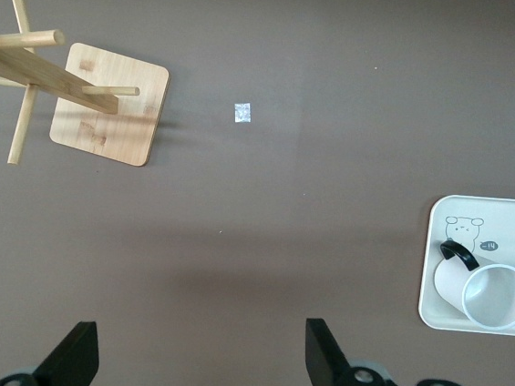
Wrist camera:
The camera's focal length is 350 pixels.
From the end effector fingertips to the small scrap @ x=243, y=112 it is 44 centimeters.
